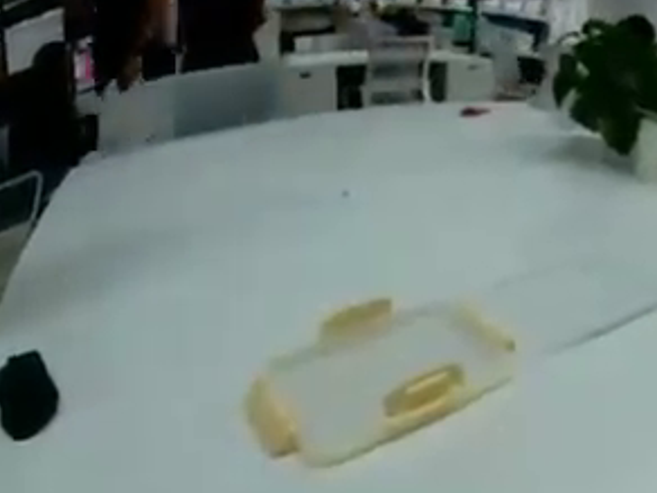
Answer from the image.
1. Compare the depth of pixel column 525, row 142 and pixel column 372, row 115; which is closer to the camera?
Pixel column 525, row 142
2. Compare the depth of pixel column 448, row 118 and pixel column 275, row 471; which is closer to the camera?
Pixel column 275, row 471
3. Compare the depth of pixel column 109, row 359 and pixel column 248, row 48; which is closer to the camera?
Pixel column 109, row 359
